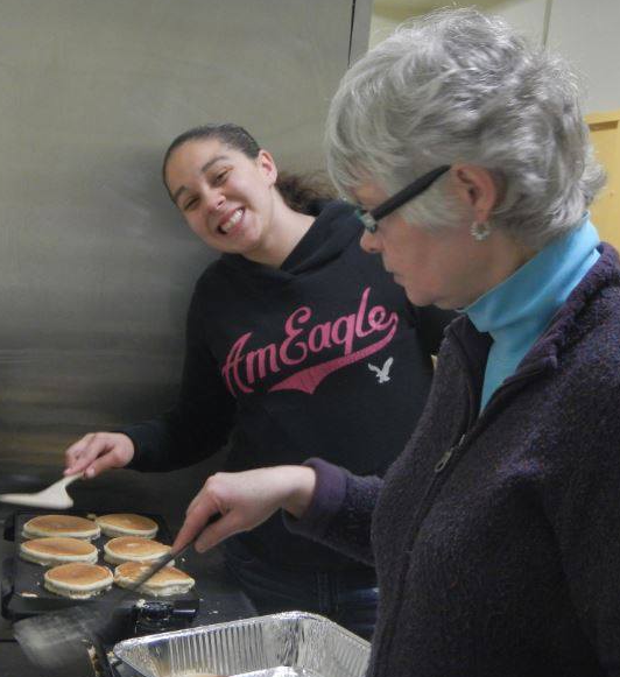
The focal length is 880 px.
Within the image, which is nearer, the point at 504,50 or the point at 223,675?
the point at 504,50

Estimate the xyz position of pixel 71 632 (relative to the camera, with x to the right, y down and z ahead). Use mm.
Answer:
(-299, 368, 1107)

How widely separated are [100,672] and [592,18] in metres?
2.96

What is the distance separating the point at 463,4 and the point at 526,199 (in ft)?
13.2

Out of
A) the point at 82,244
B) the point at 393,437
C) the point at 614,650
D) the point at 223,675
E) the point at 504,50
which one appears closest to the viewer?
the point at 614,650

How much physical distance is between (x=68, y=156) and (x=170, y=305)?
0.34m

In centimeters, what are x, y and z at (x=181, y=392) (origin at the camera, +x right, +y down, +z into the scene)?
(-23, 10, 160)

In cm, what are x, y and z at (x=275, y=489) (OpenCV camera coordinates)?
(-4, 17, 99)

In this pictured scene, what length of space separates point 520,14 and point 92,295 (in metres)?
2.79

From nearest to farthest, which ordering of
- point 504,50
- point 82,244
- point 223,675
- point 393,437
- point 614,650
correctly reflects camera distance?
1. point 614,650
2. point 504,50
3. point 223,675
4. point 393,437
5. point 82,244

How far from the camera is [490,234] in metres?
0.73

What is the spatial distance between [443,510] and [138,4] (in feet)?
4.09

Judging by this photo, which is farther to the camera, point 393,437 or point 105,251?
point 105,251

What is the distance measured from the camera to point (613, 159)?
2.94m

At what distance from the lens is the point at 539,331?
0.74 metres

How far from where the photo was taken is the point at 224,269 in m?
1.54

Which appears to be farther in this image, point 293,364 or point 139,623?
point 293,364

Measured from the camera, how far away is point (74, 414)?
5.49 ft

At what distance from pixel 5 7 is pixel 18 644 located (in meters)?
1.09

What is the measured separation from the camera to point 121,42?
1.63m

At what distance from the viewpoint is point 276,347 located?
141cm

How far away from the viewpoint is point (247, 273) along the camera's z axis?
148cm

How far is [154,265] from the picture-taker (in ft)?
5.58
